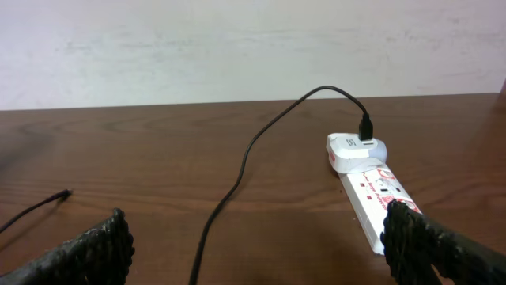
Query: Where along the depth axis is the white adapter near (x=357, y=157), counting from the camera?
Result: 12.6 inches
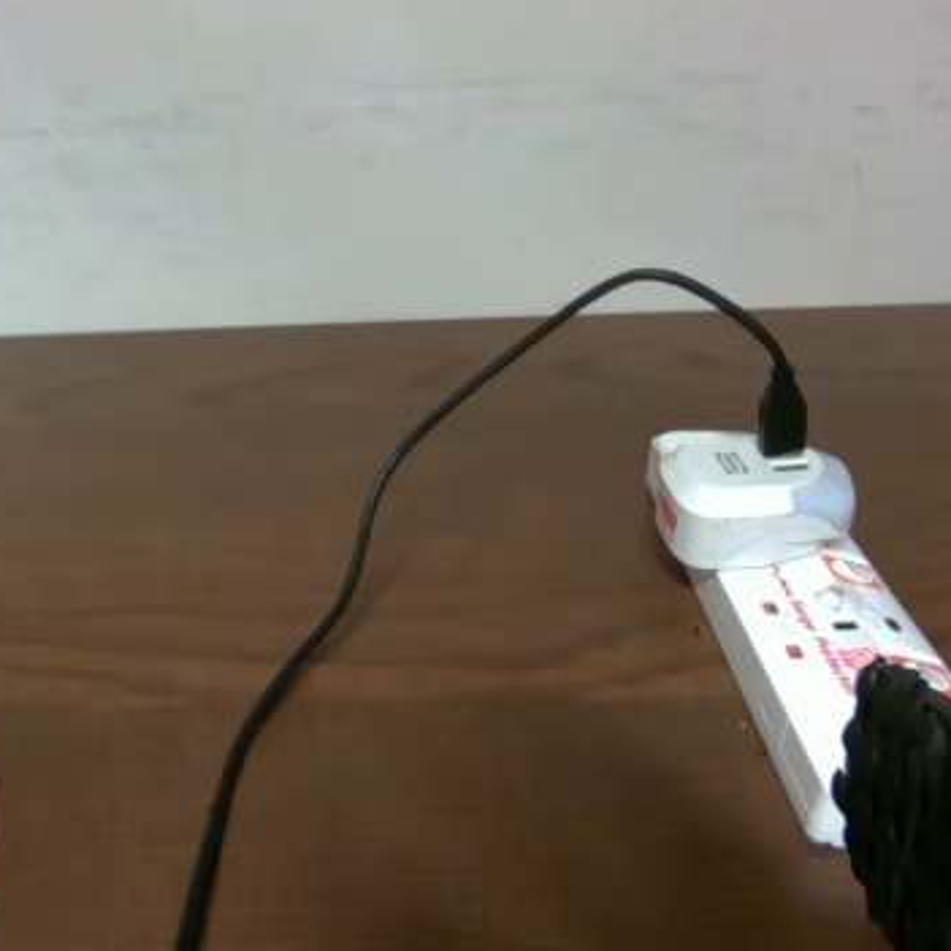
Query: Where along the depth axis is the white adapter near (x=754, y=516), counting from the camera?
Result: 12.6 inches
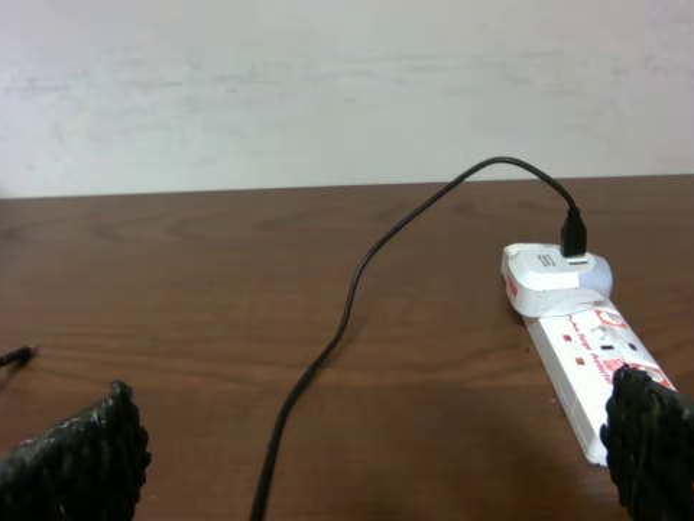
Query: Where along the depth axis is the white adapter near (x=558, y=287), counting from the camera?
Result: 12.6 inches
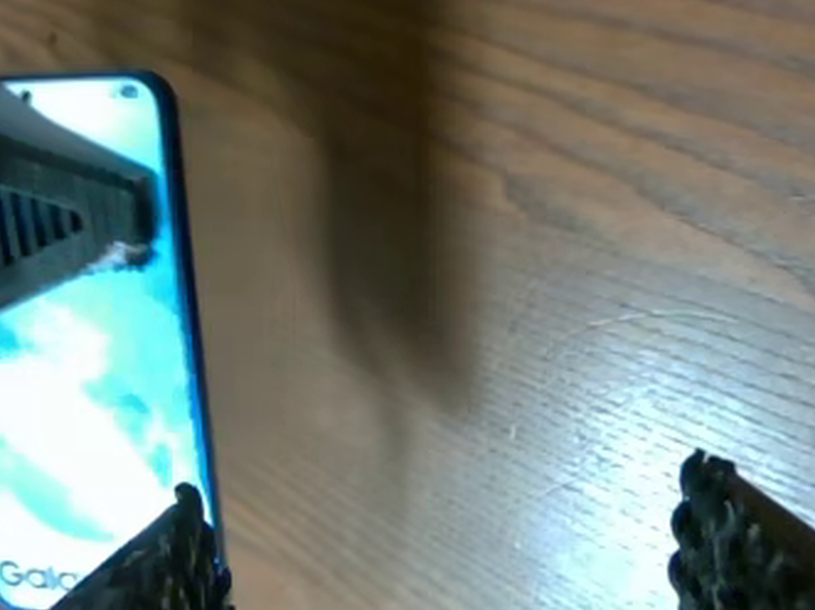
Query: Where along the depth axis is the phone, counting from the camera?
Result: 8.5 inches
